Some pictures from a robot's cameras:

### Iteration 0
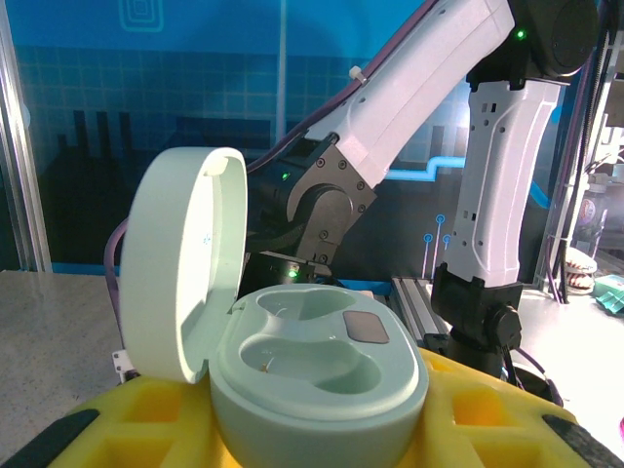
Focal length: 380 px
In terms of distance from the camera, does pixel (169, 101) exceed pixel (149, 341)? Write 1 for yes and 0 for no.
1
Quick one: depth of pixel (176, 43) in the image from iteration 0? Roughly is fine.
656 millimetres
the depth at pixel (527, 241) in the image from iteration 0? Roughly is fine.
723 millimetres

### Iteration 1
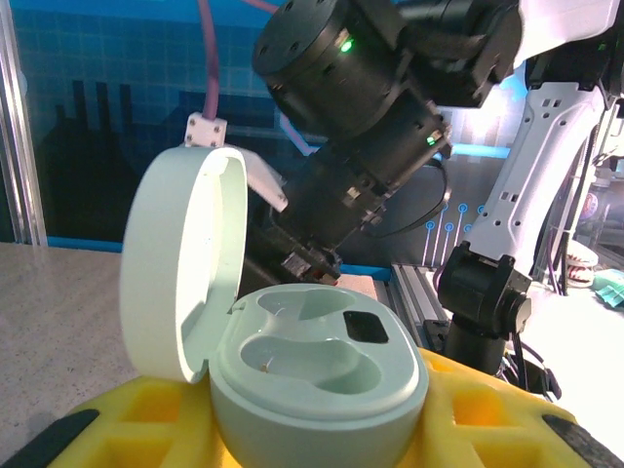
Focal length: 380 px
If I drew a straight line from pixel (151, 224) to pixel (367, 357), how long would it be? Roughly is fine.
42 millimetres

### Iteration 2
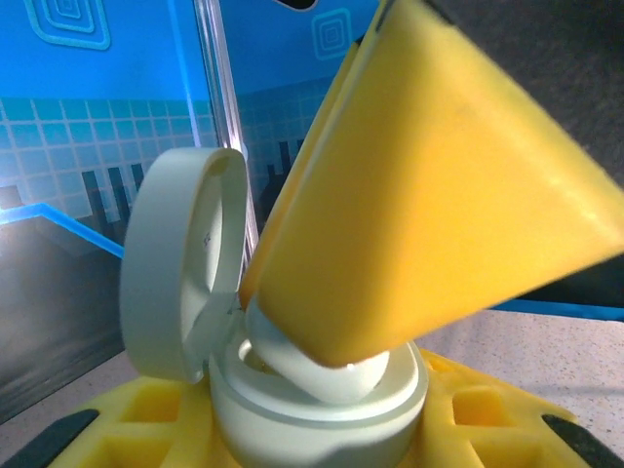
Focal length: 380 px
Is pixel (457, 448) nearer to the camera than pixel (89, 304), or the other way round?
Pixel (457, 448)

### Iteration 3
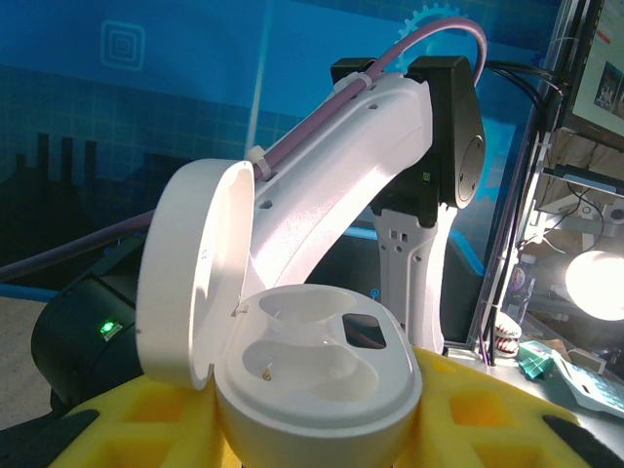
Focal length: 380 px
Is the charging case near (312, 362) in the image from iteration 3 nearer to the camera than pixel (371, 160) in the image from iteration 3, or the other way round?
The charging case near (312, 362) in the image from iteration 3
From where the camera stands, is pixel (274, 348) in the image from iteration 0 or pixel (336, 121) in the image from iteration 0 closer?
Pixel (274, 348) in the image from iteration 0
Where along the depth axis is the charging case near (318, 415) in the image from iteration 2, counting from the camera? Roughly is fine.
57 millimetres
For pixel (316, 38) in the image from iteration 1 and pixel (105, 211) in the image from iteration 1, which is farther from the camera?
Pixel (105, 211) in the image from iteration 1
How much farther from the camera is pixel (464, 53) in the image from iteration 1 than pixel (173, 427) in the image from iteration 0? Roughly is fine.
140 millimetres
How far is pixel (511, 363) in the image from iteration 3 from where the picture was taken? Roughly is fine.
750 millimetres
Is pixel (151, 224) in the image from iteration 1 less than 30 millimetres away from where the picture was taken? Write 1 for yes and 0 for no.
0
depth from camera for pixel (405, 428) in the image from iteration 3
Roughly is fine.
67 millimetres
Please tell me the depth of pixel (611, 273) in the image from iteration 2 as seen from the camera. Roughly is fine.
567 millimetres
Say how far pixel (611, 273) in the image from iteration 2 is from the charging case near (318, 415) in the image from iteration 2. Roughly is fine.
682 millimetres
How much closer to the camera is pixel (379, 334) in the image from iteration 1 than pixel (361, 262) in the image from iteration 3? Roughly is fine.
687 millimetres
